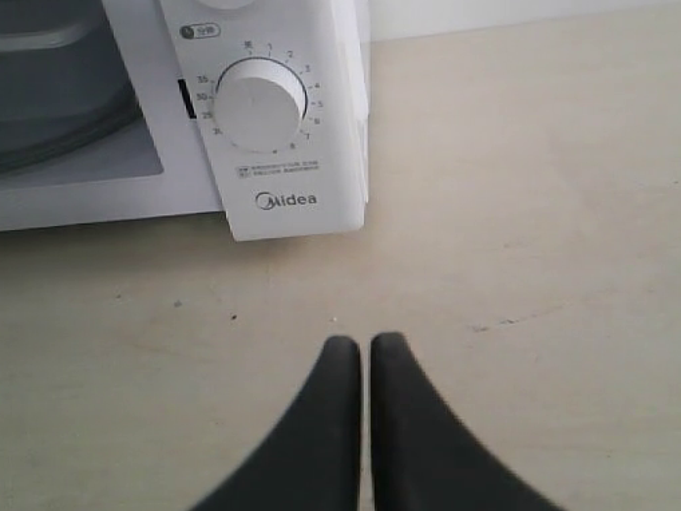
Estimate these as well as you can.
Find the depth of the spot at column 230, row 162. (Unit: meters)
approximately 0.366 meters
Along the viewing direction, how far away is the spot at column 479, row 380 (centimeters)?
approximately 32.7 centimeters
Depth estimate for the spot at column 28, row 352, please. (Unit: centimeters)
approximately 39.0 centimeters
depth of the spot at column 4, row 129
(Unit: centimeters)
approximately 47.3 centimeters
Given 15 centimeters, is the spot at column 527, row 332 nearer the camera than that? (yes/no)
no
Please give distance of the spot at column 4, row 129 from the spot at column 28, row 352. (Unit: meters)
approximately 0.177 meters
